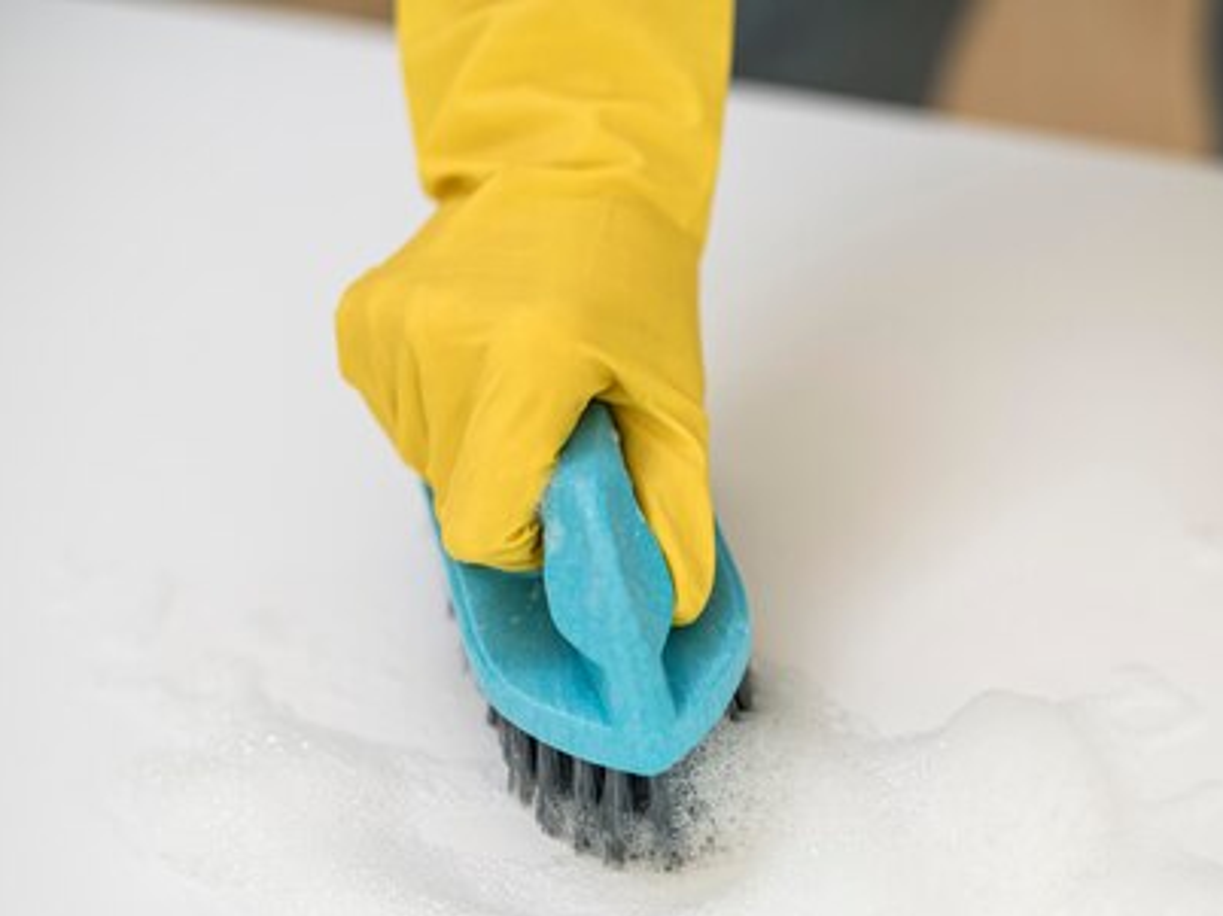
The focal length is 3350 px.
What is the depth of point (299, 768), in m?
0.820
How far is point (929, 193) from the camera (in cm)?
102.1
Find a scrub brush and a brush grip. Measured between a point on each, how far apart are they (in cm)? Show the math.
Scrub brush: pixel (600, 664), depth ≈ 77.5 cm
Brush grip: pixel (606, 573), depth ≈ 76.8 cm
Difference across the image ≈ 2.1 cm
Depth difference = 77.5 - 76.8 = 0.7 cm
Total distance = √(difference across the image² + depth difference²) = √(2.1² + 0.7²) = 2.2 cm
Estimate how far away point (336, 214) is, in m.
1.000
